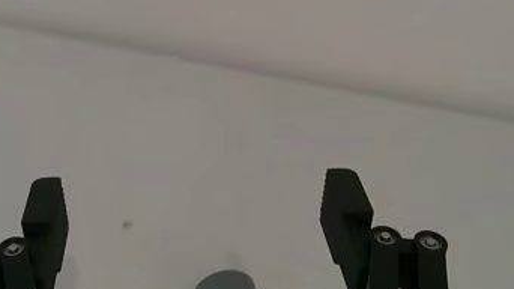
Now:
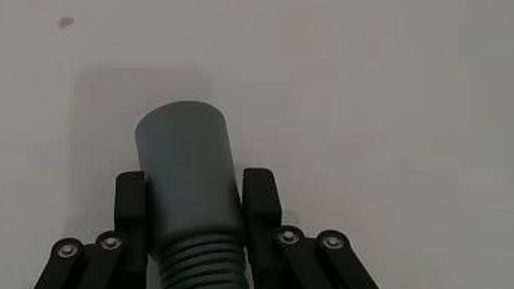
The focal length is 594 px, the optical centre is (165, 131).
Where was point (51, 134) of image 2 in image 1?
out of view
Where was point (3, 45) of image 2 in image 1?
[89, 246]
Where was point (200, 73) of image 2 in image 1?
[226, 257]
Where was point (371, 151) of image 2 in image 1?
out of view
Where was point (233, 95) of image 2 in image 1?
[250, 271]
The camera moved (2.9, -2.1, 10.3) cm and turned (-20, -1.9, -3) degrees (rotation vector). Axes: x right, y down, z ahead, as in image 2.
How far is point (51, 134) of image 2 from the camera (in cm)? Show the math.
Same point in image 1: out of view, so can't triangulate
Estimated depth ≈ 20.1 cm
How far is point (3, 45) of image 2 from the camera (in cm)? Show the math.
Same point in image 1: (89, 246)
Lens distortion: small
Corrected for the turn = (89, 246) rotated by (20, 1.9, 3) degrees = (109, 33)
Shift in x = 109 − 3 = 106 px
Pixels from centre = 109 − 165 = -56 px
Depth = (focal length × move right − pixels from centre × move ahead) ÷ shift = (594 × 2.9 − (-56) × 10.3) ÷ 106 = (1722.6 − (-576.8)) ÷ 106 = 2299.4 ÷ 106 = 21.7 cm
